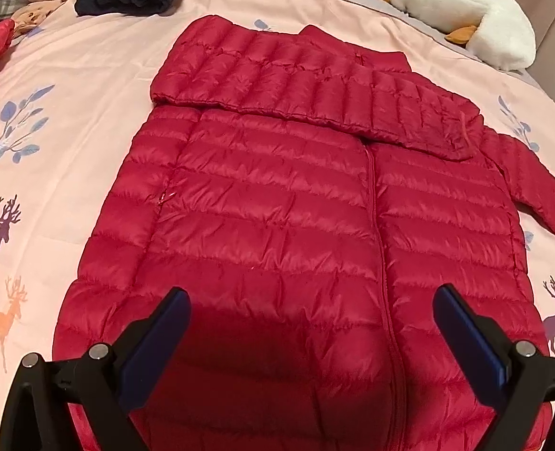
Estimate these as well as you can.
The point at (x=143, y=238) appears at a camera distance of 190 millimetres.
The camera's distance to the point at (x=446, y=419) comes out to 125 millimetres.
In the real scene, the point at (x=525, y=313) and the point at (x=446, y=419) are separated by 157 millimetres, point to point.
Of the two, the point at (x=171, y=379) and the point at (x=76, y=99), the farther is the point at (x=76, y=99).
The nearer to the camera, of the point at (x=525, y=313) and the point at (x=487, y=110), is the point at (x=525, y=313).
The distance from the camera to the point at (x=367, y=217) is 222 millimetres.
